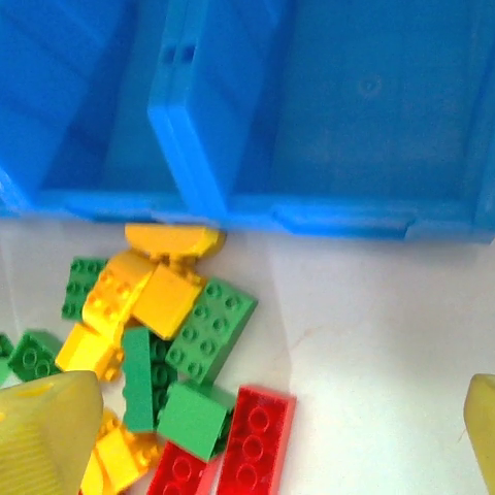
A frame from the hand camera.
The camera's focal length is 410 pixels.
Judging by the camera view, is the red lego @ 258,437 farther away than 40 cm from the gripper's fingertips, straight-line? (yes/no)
No.

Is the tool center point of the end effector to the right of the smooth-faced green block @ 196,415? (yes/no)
Yes.

